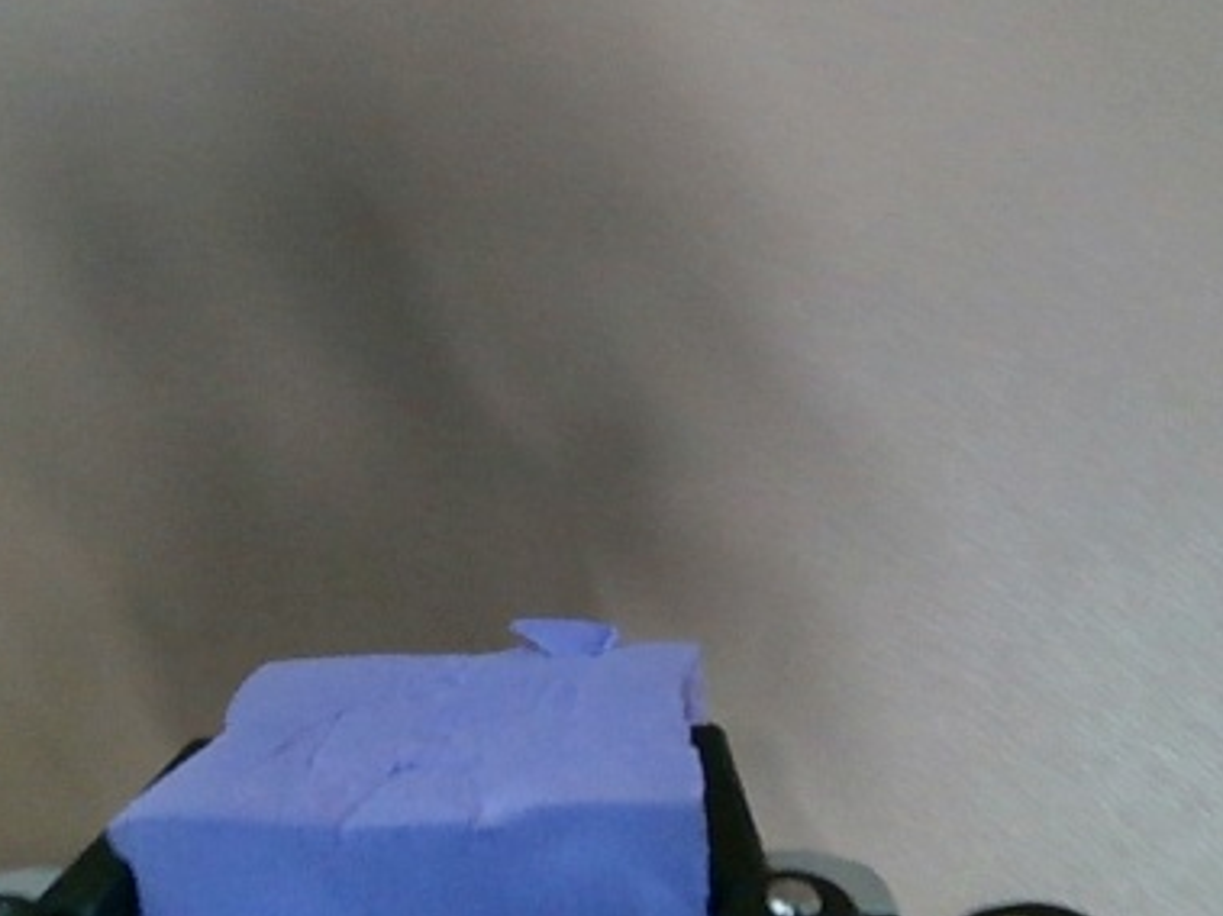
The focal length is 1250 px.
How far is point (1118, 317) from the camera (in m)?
0.201
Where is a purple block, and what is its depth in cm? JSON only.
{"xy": [421, 878], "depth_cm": 11.6}
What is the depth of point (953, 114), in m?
0.209
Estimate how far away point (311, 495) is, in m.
0.227
